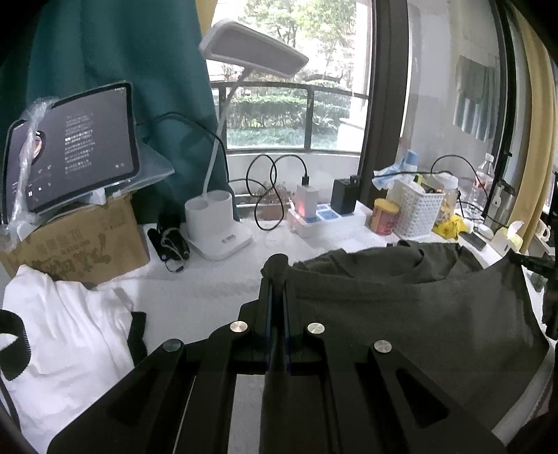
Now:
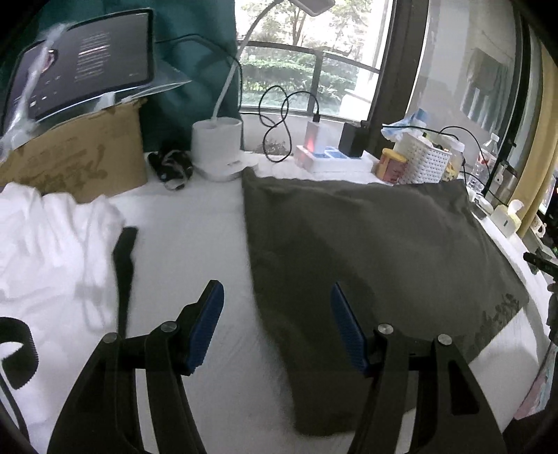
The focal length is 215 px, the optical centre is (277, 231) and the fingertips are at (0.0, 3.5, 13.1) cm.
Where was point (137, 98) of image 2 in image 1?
[127, 192]
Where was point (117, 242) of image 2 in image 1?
[130, 329]
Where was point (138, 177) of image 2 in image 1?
[140, 261]
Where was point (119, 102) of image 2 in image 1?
[110, 196]
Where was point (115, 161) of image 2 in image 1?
[116, 247]
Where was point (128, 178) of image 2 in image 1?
[130, 261]
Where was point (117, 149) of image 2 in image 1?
[117, 237]
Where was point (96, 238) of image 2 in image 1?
[111, 326]
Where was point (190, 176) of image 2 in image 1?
[188, 258]
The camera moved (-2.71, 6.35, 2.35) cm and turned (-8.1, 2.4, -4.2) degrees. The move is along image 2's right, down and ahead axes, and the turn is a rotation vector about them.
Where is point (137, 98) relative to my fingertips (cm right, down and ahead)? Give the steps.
Match in image 1: (127, 192)
Lens distortion: too large to triangulate
Depth by eye ≈ 17.6 cm
Right of the camera ≈ -16.5 cm
Down from the camera ≈ -15.6 cm
From the fingertips = (right, down, depth) - fingertips = (-16.5, -15.6, 17.6) - (0.0, 3.5, 13.1) = (-16.5, -19.1, 4.5) cm
Between the fingers? no
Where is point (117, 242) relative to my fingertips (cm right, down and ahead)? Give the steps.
Match in image 1: (130, 329)
Lens distortion: too large to triangulate
Depth by eye ≈ 17.2 cm
Right of the camera ≈ -16.1 cm
Down from the camera ≈ 1.2 cm
From the fingertips = (right, down, depth) - fingertips = (-16.1, 1.2, 17.2) - (0.0, 3.5, 13.1) = (-16.1, -2.3, 4.1) cm
Between the fingers? no
